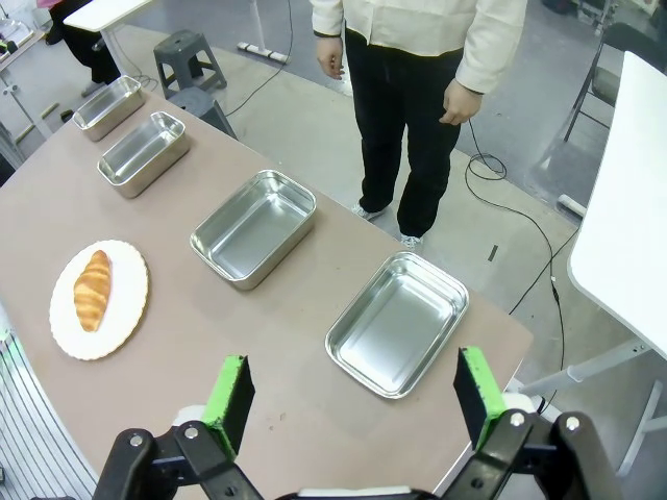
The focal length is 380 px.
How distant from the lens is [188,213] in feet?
2.10

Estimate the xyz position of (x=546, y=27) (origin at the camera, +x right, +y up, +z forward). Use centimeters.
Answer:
(194.6, 210.6, 258.4)

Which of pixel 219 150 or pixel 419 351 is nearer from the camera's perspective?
pixel 419 351

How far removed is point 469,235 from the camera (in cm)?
162.6

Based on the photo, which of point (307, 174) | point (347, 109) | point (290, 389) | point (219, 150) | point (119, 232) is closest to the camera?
point (290, 389)

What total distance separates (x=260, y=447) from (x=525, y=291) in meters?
1.39

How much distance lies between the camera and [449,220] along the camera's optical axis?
5.480ft

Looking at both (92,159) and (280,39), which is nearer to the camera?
(92,159)

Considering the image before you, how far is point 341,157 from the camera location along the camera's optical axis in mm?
1899

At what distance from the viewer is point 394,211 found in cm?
171.2

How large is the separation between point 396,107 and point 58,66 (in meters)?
4.02

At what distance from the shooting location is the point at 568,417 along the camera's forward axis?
0.08 metres

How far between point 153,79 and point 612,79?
3.18 m

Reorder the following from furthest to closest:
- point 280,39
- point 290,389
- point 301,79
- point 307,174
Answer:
point 280,39, point 301,79, point 307,174, point 290,389

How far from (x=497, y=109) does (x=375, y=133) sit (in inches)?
50.92

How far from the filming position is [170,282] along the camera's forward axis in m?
0.57

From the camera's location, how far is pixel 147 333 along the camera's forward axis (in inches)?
21.04

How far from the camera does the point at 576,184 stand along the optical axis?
1.73 metres

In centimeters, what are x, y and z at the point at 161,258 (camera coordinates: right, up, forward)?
(-29.6, -0.2, 59.7)

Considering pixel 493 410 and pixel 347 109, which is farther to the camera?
pixel 347 109

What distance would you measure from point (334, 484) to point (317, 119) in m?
1.96

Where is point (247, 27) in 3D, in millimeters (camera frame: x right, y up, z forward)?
(-727, 1929, 2686)

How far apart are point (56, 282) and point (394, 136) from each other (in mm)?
1086
